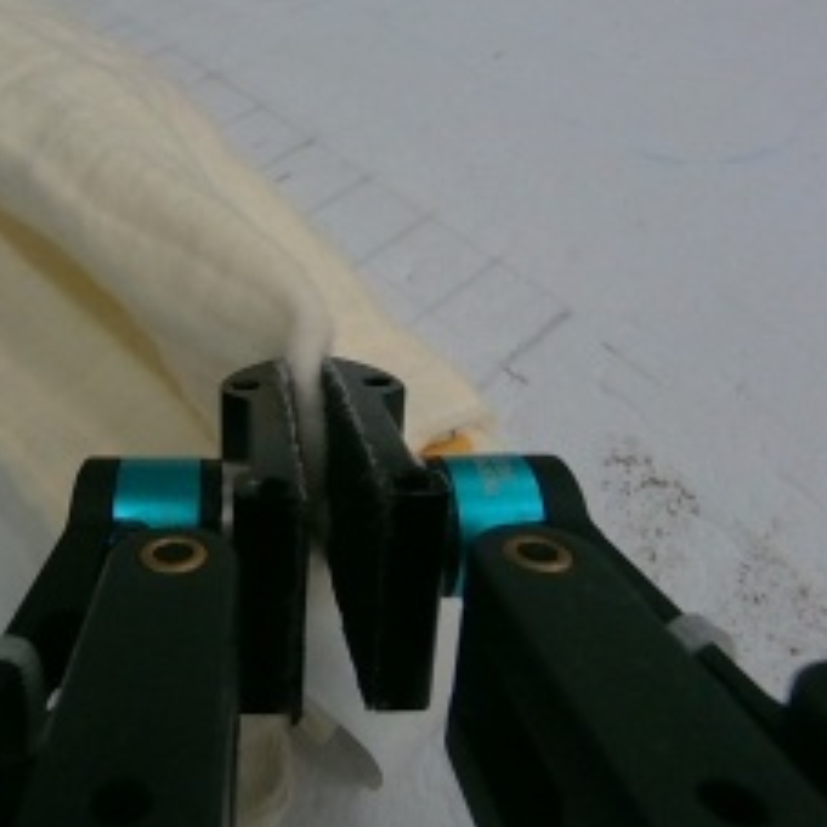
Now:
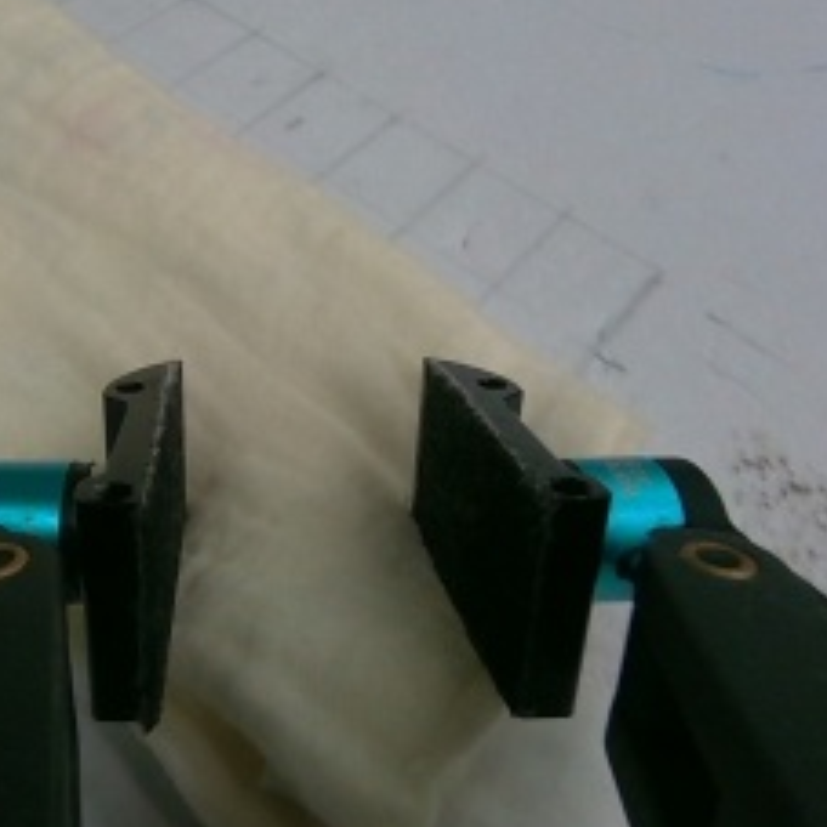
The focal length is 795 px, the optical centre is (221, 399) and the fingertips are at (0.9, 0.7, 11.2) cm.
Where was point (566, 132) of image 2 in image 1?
[509, 197]
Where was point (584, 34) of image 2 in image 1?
[539, 121]
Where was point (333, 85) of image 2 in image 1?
[320, 150]
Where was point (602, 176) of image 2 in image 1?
[534, 233]
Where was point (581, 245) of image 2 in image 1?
[506, 284]
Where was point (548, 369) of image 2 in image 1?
[458, 377]
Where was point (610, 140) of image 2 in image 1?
[546, 205]
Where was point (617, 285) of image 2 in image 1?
[531, 317]
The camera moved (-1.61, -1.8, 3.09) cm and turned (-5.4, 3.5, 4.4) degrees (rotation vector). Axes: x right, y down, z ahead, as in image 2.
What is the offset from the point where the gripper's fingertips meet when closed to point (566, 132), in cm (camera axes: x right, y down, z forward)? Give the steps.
Match in image 1: (509, 197)
Lens distortion: small
With the camera's turn undone = (509, 197) rotated by (5.4, -3.5, -4.4) degrees = (444, 100)
Disparity in x = 444 - 566 = -122 px
Pixels from centre = 444 - 221 = 223 px
Depth = (focal length * move right - pixels from centre * move ahead) / disparity = (795 * (-1.61) - 223 * 3.09) / (-122) = (-1279.95 - 689.07) / (-122) = -1969.02 / (-122) = 16.1 cm
Right of the camera = (x - centre x) * depth / focal length = (566 - 221) * 16.1 / 795 = 7.0 cm
Down from the camera = (y - centre y) * depth / focal length = (132 - 399) * 16.1 / 795 = -5.4 cm
From the fingertips = (right, down, depth) - fingertips = (7.0, -5.4, 16.1) - (0.9, 0.7, 11.2) = (6.1, -6.1, 4.9) cm
If I closed now, would that point be between the fingertips? no
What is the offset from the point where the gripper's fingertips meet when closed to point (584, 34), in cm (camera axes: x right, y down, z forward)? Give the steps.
Match in image 1: (539, 121)
Lens distortion: small
With the camera's turn undone = (539, 121) rotated by (5.4, -3.5, -4.4) degrees = (470, 18)
Disparity in x = 470 - 584 = -114 px
Pixels from centre = 470 - 221 = 249 px
Depth = (focal length * move right - pixels from centre * move ahead) / disparity = (795 * (-1.61) - 249 * 3.09) / (-114) = (-1279.95 - 769.41) / (-114) = -2049.36 / (-114) = 18.0 cm
Right of the camera ≈ 8.3 cm
Down from the camera ≈ -8.4 cm
From the fingertips = (right, down, depth) - fingertips = (8.3, -8.4, 18.0) - (0.9, 0.7, 11.2) = (7.4, -9.1, 6.8) cm
If I closed now, would that point be between the fingertips? no
